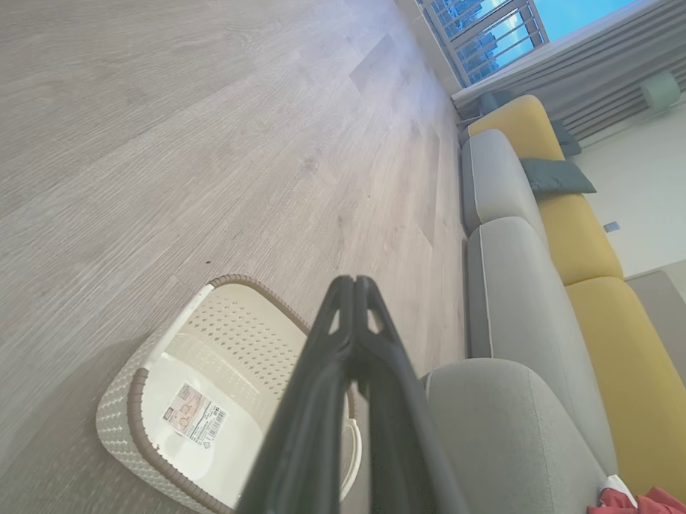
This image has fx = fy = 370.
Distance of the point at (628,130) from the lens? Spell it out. Three hundred eighteen centimetres
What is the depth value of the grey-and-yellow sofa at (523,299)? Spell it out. One hundred forty-three centimetres
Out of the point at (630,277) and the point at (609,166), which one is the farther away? The point at (609,166)
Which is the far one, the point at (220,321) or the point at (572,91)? The point at (572,91)
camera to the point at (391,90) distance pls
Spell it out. One hundred ninety-seven centimetres
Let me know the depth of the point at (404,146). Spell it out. One hundred seventy-nine centimetres
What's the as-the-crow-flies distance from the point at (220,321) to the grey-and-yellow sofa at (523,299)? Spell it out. One hundred twenty-seven centimetres
